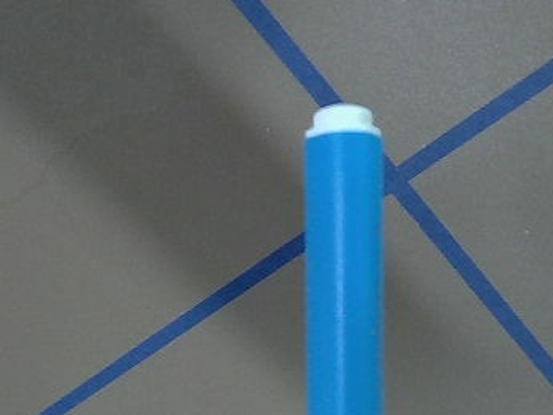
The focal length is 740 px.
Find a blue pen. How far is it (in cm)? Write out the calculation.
Position in the image: (343, 140)
Edges: (308, 386), (382, 386)
Apparent span = 382 - 308 = 74 px
True span ≈ 1.3 cm
Depth = focal length × true span / apparent span = 740 × 1.3 / 74 = 13.0 cm
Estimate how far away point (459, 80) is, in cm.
33.7
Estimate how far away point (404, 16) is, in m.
0.323
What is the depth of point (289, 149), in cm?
36.1
